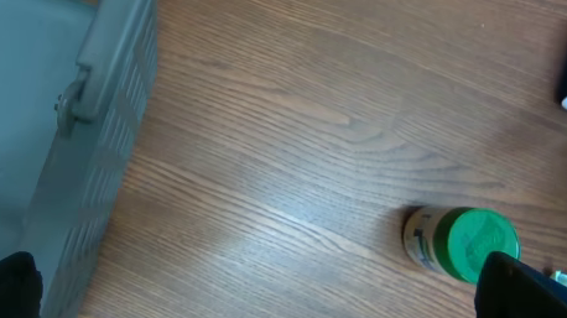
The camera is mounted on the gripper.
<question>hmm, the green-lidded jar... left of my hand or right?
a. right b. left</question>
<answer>a</answer>
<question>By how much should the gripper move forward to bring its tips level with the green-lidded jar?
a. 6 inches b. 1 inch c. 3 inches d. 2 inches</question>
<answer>a</answer>
